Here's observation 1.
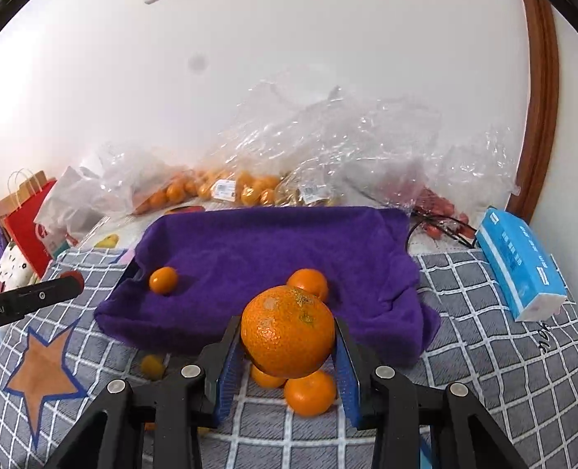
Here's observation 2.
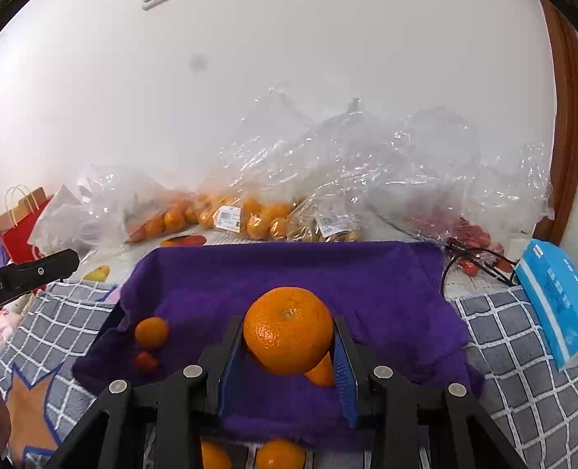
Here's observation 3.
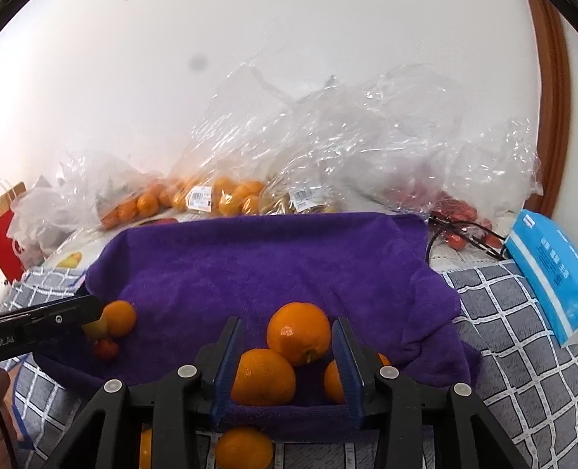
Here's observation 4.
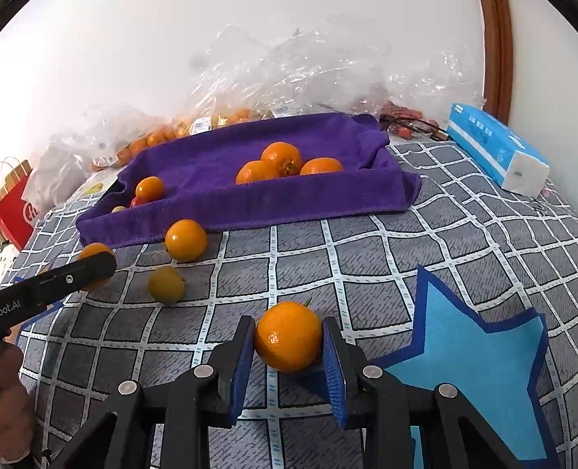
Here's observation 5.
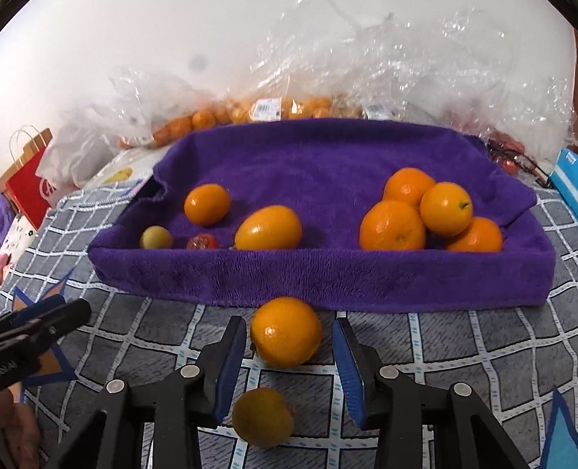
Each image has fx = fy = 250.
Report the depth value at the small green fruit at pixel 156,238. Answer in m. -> 0.164
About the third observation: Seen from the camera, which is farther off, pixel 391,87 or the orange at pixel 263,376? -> pixel 391,87
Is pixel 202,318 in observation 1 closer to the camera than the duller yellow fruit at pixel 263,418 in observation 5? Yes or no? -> No.
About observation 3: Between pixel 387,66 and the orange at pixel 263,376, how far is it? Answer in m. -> 0.436
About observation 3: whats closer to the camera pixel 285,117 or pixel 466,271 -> pixel 466,271
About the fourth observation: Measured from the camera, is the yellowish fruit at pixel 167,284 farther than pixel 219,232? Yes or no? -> No.
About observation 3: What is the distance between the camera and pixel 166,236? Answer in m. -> 0.279
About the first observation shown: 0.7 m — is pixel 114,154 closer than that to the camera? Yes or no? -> Yes.
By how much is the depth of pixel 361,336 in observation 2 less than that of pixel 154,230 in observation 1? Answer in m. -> 0.130
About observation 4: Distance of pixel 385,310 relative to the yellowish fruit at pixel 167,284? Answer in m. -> 0.141
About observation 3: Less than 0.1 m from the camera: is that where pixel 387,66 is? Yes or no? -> No.
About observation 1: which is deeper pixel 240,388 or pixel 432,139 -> pixel 432,139
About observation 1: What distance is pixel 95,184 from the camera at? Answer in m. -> 0.339
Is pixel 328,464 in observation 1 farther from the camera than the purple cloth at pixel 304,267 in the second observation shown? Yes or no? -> No.
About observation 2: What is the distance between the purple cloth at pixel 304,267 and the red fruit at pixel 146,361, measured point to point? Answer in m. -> 0.201
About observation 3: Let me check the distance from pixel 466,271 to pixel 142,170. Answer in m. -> 0.576
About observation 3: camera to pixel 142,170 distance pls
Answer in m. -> 0.459
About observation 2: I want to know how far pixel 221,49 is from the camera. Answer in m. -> 0.347
